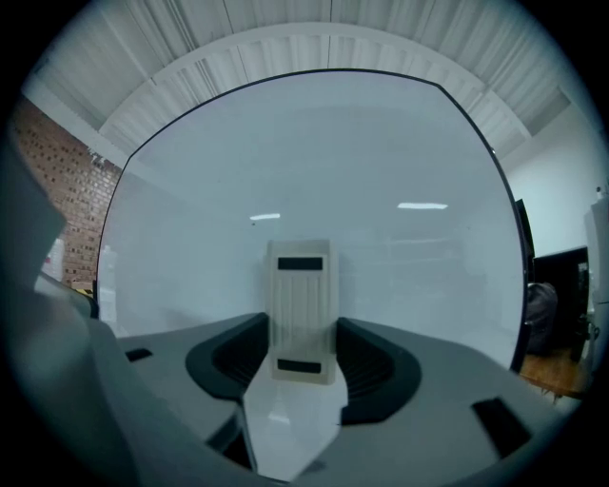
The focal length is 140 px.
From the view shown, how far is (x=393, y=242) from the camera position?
0.137 m

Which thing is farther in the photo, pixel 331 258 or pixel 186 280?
pixel 186 280

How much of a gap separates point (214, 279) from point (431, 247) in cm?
25.8

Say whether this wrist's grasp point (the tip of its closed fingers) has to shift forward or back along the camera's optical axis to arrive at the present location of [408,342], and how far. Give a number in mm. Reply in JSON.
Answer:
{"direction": "back", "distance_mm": 60}

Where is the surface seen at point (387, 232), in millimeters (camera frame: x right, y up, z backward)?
(92, 8, -140)

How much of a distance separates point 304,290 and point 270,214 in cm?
10.6

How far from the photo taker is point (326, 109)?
0.205 meters

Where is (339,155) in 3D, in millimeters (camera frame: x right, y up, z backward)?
(50, 113, -171)

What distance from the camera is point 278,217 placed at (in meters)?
0.163

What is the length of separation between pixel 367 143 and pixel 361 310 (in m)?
0.219

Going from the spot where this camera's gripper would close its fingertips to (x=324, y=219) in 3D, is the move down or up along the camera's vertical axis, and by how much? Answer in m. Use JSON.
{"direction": "up", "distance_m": 0.076}

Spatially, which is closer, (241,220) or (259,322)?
(259,322)

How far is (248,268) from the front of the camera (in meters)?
0.155

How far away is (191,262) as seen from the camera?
16.9cm

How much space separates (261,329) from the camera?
85 millimetres

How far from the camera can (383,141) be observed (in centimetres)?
17.0

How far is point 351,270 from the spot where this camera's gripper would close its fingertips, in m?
0.069

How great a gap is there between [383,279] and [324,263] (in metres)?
0.081

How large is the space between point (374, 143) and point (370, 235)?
0.464ft

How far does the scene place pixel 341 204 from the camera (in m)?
0.155

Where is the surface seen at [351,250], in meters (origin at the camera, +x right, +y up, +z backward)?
(0.051, -0.011, -0.143)

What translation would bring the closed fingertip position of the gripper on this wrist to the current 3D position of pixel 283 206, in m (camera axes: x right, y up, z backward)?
(-0.015, 0.092, -0.059)

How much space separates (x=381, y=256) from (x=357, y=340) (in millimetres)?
94

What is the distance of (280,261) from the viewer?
95mm
